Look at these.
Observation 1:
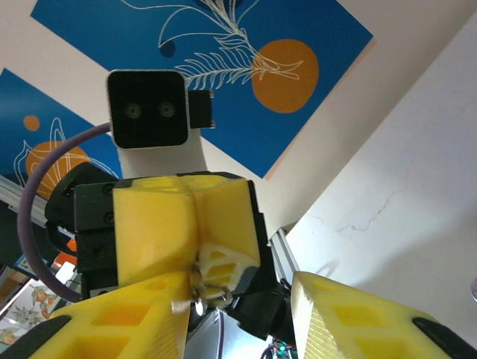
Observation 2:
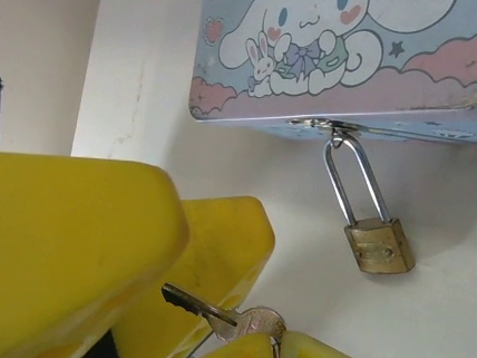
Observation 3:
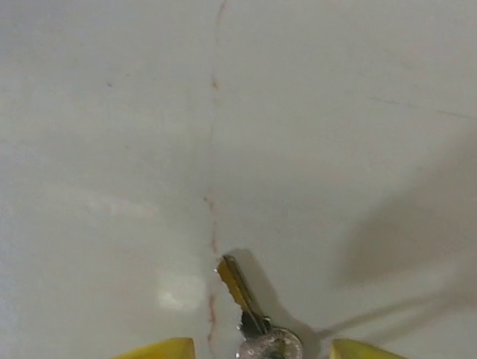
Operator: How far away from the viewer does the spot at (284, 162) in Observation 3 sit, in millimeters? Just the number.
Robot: 88
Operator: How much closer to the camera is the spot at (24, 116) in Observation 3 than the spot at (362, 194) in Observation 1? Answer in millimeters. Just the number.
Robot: 489
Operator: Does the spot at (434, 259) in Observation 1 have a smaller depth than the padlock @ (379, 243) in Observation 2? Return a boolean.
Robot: false
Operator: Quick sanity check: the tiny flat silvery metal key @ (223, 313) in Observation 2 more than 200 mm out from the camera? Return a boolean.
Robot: false
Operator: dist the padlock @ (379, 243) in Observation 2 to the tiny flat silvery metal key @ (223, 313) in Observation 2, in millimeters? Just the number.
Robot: 121
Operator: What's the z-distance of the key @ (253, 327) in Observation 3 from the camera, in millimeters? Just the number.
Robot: 100
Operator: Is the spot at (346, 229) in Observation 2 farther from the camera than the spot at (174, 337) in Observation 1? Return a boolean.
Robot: true
